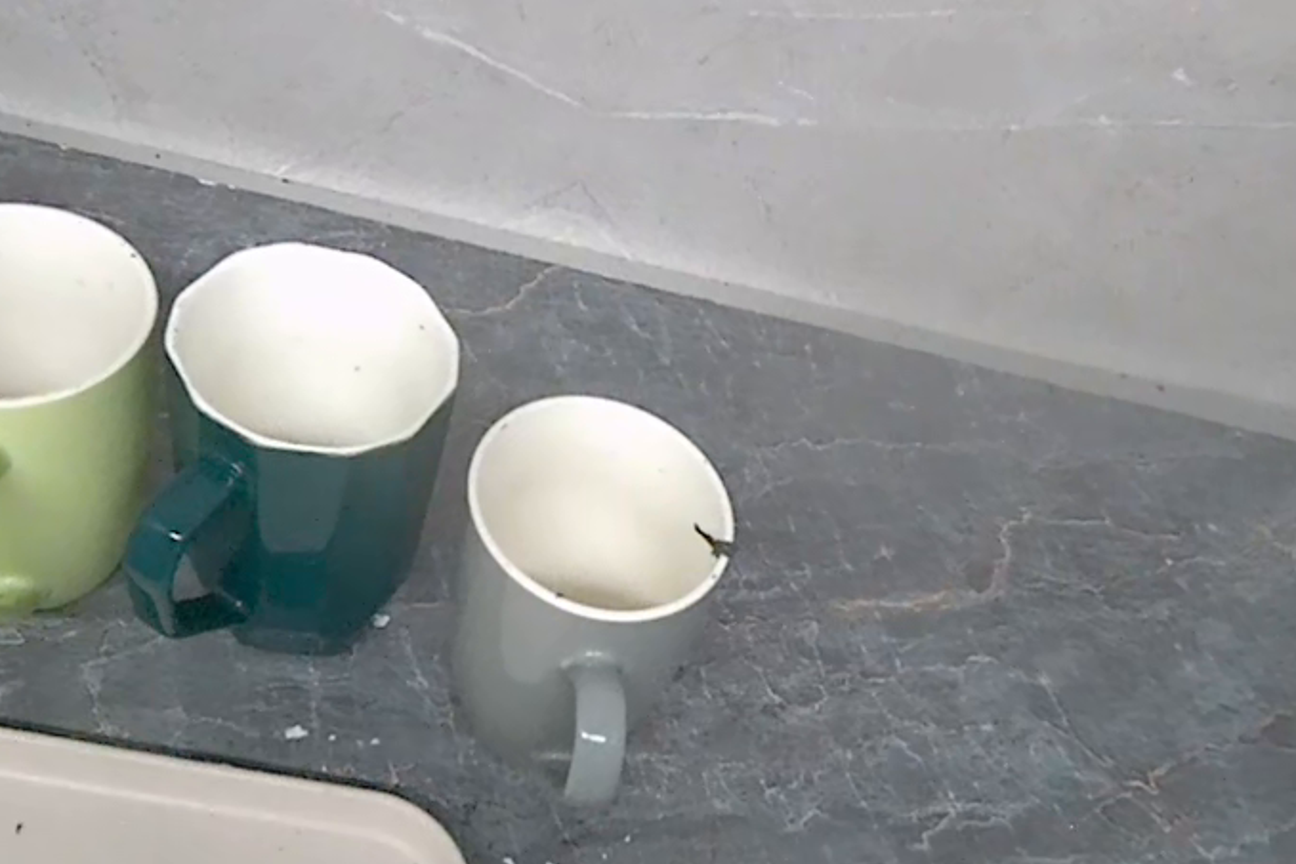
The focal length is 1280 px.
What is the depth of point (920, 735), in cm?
49.1
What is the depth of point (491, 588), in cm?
36.8
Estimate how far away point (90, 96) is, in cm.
60.0
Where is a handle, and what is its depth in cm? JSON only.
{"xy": [197, 525], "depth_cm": 34.8}
